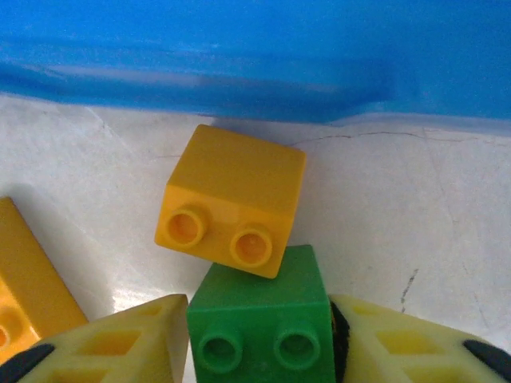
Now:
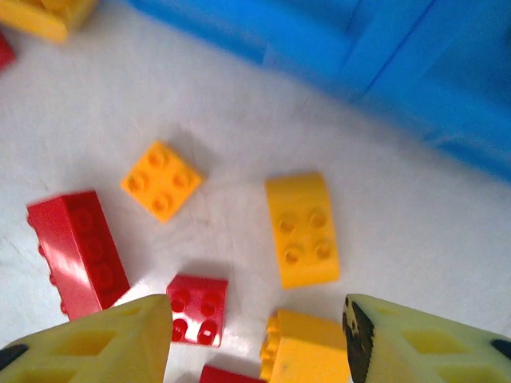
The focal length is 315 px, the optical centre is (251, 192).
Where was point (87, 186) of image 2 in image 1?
out of view
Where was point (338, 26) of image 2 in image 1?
out of view
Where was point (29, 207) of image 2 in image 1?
out of view
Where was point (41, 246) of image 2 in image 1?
out of view
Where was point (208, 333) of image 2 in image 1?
out of view
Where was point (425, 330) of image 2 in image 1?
on the gripper
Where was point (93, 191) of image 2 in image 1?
out of view
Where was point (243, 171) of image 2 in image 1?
out of view
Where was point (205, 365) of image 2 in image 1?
out of view
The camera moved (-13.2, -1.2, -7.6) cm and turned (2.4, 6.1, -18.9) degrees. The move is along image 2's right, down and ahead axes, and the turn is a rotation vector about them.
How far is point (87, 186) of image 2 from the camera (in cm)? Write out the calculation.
Match in image 1: out of view, so can't triangulate
Depth by eye ≈ 18.2 cm
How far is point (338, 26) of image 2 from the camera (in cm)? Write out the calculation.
Match in image 1: out of view, so can't triangulate
Depth by eye ≈ 16.7 cm
